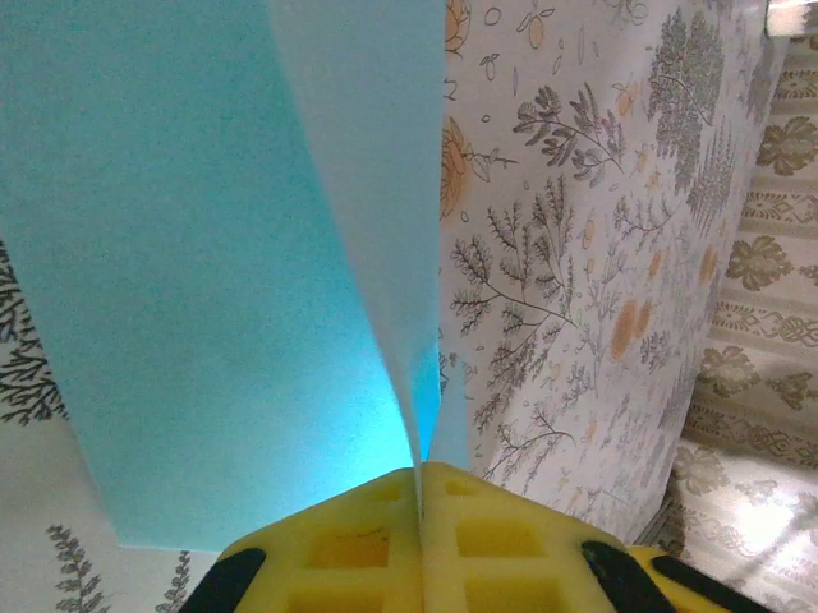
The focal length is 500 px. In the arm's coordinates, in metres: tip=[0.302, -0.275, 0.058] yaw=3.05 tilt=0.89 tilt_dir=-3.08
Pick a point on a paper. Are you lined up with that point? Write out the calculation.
Paper: pixel (192, 256)
Spot straight below the gripper: (310, 430)
Gap right in the image ≈ -0.018 m
Gap up in the image ≈ 0.044 m
Image right, in the arm's axes = (cos(yaw), sin(yaw)) = (cos(3.05), sin(3.05)) = (-0.996, 0.091)
Image up, in the arm's axes = (-sin(yaw), cos(yaw)) = (-0.091, -0.996)
Move = gap right × image right + gap up × image up = -0.018 × (-0.996, 0.091) + 0.044 × (-0.091, -0.996) = (0.014, -0.045) m
New position = tip + move = (0.302, -0.275) + (0.014, -0.045) = (0.316, -0.320) m
Distance to move = √(0.014² + (-0.045)²) = 0.047 m
Lined up (within 0.02 m)? 0.047 ≥ 0.02, so no
